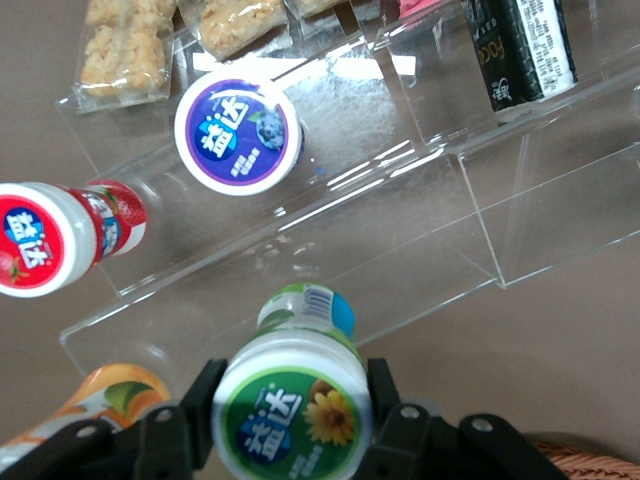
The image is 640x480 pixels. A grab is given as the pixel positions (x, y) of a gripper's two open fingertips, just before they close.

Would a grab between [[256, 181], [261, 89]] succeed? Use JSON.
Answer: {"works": false, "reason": "too_narrow"}

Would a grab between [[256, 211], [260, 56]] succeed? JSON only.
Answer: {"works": true}

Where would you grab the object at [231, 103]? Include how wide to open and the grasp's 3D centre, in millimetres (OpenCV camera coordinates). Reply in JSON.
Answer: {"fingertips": [[232, 208], [269, 60]], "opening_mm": 77, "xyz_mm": [-38, -53, 197]}

